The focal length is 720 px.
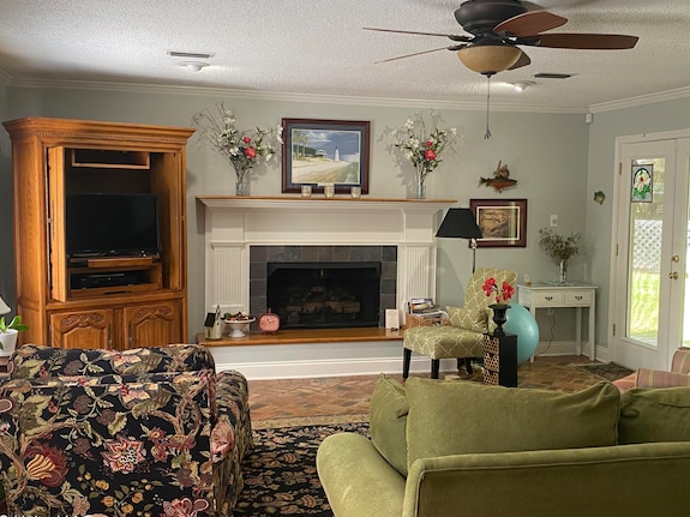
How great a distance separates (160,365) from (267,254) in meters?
3.68

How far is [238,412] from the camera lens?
11.3 ft

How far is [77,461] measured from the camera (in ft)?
8.35

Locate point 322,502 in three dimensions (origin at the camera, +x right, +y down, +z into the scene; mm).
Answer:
(-113, 1210, 3601)

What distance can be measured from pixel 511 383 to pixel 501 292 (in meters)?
0.65

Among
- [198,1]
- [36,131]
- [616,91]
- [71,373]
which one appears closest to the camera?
[71,373]

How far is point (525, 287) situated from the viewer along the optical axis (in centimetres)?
683

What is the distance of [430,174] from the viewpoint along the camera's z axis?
22.2 ft

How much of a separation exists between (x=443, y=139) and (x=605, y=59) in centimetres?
216

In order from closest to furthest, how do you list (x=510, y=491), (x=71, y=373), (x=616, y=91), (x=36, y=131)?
1. (x=510, y=491)
2. (x=71, y=373)
3. (x=36, y=131)
4. (x=616, y=91)

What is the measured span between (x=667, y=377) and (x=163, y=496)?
6.51ft

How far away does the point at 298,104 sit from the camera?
253 inches

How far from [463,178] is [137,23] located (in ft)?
12.2

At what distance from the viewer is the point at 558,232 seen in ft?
23.5

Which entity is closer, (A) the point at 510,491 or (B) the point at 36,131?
(A) the point at 510,491

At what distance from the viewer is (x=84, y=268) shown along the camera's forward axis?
5.40 m

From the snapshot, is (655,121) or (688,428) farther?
(655,121)

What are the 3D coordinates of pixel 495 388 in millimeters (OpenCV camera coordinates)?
(443, 382, 2130)

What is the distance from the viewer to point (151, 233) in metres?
5.74

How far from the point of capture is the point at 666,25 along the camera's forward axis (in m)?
3.79

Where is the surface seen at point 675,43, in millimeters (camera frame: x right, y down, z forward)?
(1935, -1259, 4217)

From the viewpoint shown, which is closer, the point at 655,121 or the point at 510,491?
the point at 510,491

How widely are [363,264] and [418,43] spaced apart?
9.12ft
